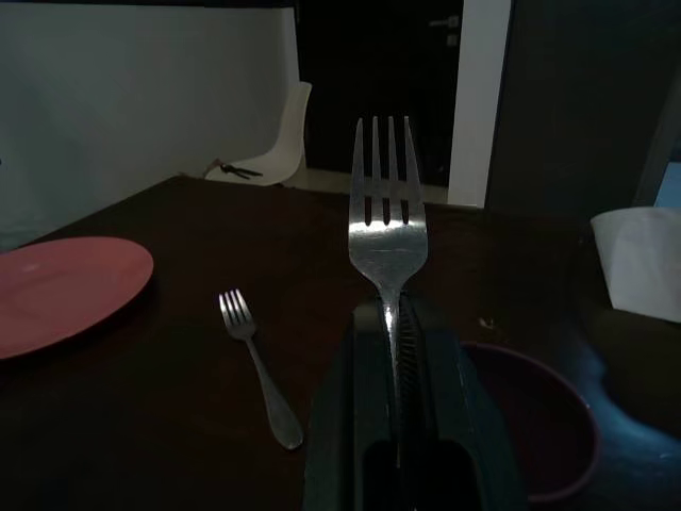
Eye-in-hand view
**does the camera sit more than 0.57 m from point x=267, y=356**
no

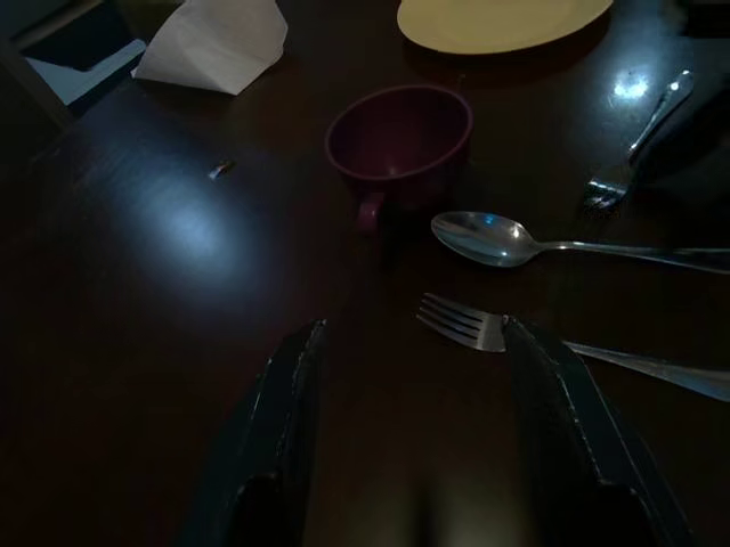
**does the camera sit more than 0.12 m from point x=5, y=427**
yes

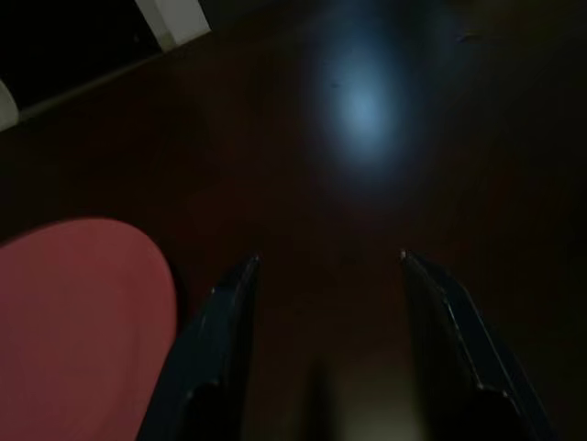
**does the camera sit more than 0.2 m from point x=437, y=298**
no

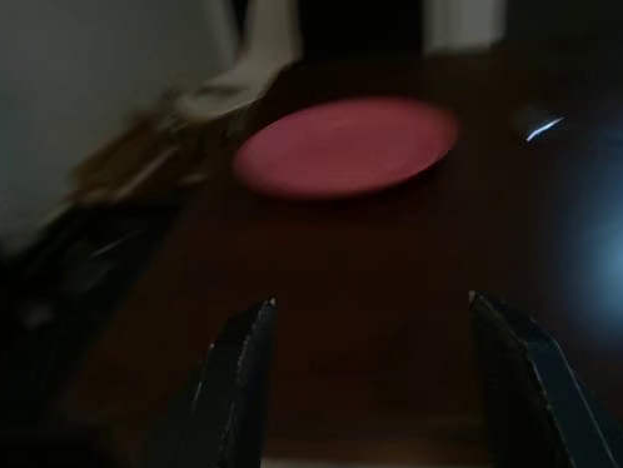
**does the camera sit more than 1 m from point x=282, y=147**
no

